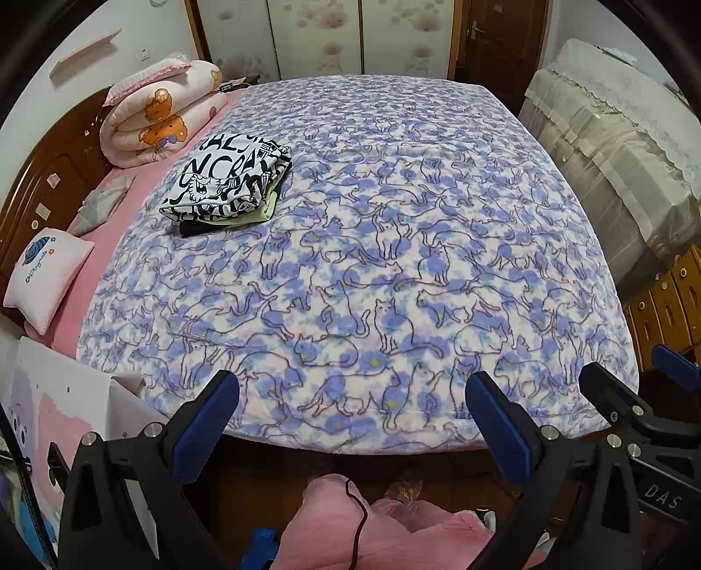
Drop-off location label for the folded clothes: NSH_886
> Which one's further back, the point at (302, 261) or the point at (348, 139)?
The point at (348, 139) is deeper.
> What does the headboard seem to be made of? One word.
Wood
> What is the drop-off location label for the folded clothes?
NSH_886
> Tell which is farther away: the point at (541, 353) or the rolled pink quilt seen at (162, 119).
I'd go with the rolled pink quilt seen at (162, 119).
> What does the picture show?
A bedroom seen from above a bed with a purple and white patterned cover, with folded clothes and bedding on it and black and blue gripper jaws in the foreground.
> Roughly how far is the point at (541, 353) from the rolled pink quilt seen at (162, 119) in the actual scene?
Straight line: 1516mm.
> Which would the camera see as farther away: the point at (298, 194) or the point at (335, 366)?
The point at (298, 194) is further away.
